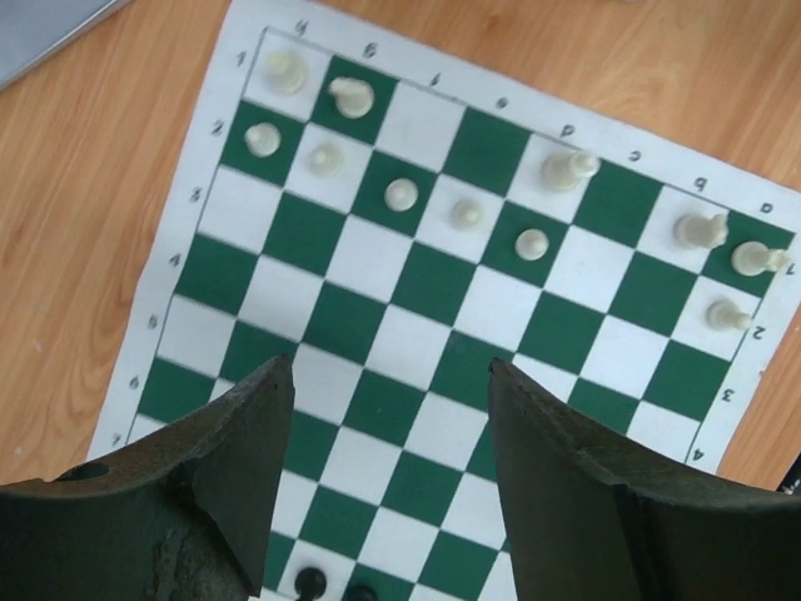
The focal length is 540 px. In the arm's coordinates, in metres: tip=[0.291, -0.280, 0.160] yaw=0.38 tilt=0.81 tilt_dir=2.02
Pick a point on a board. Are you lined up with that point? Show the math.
Board: at (433, 283)
Going straight down, the gripper lands at: (408, 315)
Gap right in the picture ≈ 0.013 m
Gap up in the picture ≈ 0.017 m
Picture right, in the arm's axes = (cos(yaw), sin(yaw)) = (cos(0.38), sin(0.38)) = (0.929, 0.371)
Picture up, in the arm's axes = (-sin(yaw), cos(yaw)) = (-0.371, 0.929)
Move = gap right × picture right + gap up × picture up = 0.013 × (0.929, 0.371) + 0.017 × (-0.371, 0.929) = (0.006, 0.021) m
New position = tip + move = (0.291, -0.280) + (0.006, 0.021) = (0.297, -0.259) m
Distance to move = √(0.006² + 0.021²) = 0.022 m
Lined up (within 0.02 m)? 0.022 ≥ 0.02, so no
